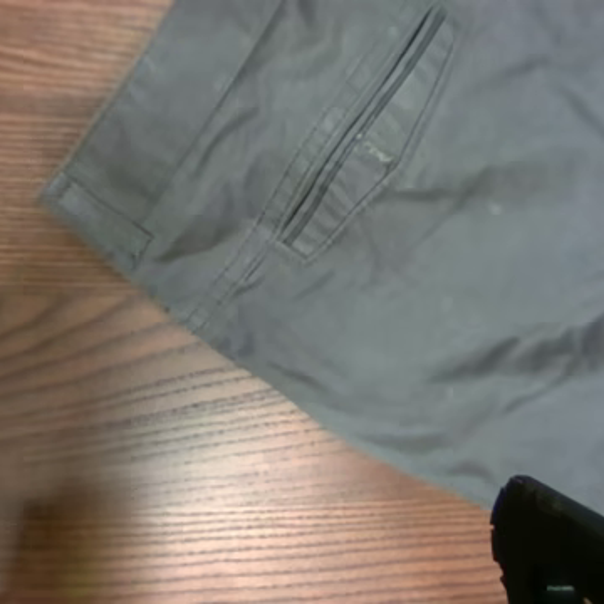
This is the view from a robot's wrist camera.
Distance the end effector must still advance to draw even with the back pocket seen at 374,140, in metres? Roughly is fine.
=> 0.20 metres.
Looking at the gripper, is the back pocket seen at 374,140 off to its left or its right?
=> Right.
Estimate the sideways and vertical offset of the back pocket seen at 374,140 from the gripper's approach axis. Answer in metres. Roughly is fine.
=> Right: 0.06 metres; up: 0.03 metres.
